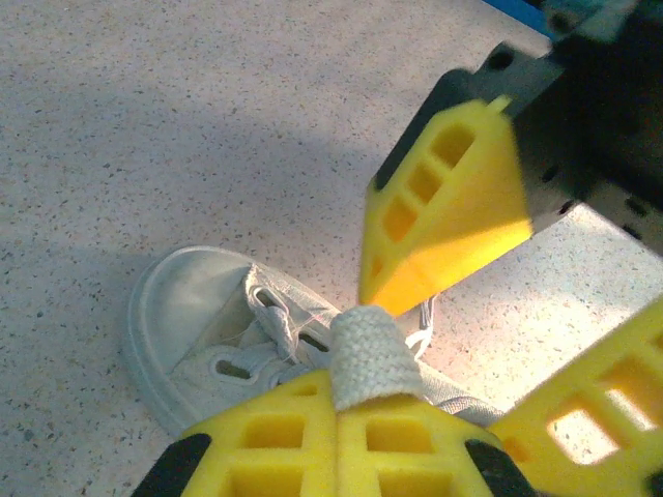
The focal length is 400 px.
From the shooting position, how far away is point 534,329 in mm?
295

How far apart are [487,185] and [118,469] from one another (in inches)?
8.44

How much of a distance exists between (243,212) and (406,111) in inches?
7.71

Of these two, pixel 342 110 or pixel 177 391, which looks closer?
pixel 177 391

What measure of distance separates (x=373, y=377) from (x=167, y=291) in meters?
0.152

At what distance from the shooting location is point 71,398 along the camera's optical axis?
208 mm

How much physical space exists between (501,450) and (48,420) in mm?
226

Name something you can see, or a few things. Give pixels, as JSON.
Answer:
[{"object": "thick white lace", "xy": [365, 352]}]

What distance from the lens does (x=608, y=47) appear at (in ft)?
0.273

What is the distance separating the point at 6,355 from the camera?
0.210m

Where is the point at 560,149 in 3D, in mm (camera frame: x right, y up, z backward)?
(62, 27, -108)

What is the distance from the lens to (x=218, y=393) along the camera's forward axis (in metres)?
0.184

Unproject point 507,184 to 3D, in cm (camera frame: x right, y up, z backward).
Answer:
(4.7, 1.7, -10.8)

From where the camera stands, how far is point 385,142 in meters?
0.356

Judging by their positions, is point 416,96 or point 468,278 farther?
point 416,96

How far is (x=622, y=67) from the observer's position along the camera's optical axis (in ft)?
0.270

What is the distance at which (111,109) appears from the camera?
0.305m

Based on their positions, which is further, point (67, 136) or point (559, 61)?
point (67, 136)
